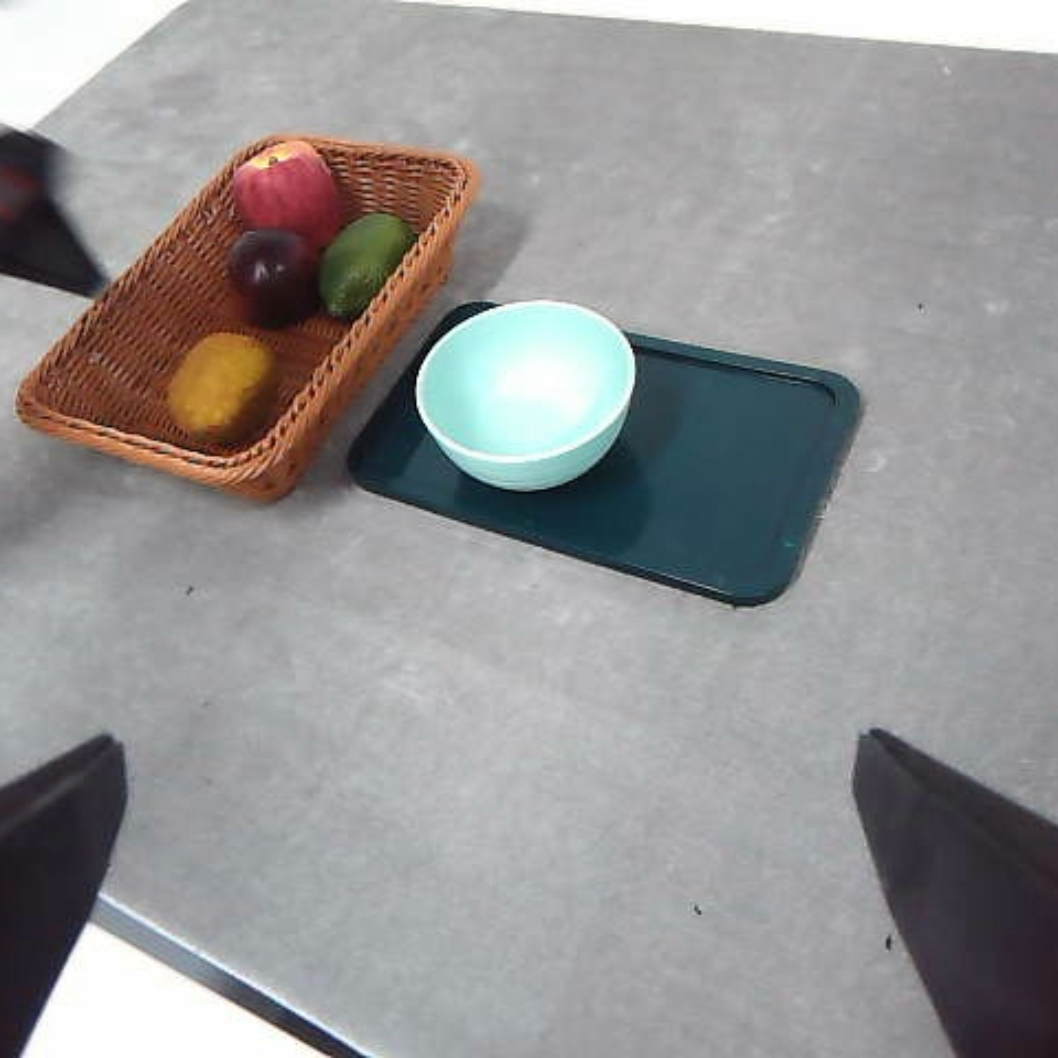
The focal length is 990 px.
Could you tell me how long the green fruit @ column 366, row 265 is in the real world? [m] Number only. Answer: 0.075
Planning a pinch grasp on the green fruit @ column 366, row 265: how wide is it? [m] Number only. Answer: 0.043
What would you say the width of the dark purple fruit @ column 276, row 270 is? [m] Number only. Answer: 0.053
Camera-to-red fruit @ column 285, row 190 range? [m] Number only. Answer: 0.661
